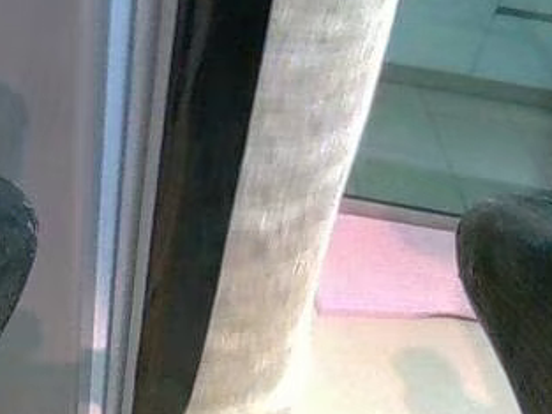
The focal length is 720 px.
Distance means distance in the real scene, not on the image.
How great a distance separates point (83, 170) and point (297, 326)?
0.050 m

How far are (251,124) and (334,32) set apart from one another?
0.70 inches

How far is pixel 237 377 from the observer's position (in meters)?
0.140

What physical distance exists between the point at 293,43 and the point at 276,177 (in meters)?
0.022

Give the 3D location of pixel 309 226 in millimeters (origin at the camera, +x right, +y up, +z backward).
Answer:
(5, -3, -123)

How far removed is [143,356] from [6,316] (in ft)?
0.126

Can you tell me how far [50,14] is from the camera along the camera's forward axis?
10.1cm

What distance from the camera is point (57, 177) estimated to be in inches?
4.92

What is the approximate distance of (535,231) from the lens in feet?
0.302

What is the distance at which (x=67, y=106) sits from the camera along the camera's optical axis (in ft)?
0.373

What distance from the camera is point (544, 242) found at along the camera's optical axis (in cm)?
8.9

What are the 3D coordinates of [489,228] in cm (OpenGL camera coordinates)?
(2.9, -0.3, -10.2)

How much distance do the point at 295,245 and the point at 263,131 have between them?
24 mm

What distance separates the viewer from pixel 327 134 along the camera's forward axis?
0.370 ft

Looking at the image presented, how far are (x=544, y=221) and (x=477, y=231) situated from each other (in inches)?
0.54

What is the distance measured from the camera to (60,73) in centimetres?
10.9

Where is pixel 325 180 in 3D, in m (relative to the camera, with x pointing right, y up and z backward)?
(0.008, 0.004, -0.118)

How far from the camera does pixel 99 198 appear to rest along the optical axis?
123 millimetres
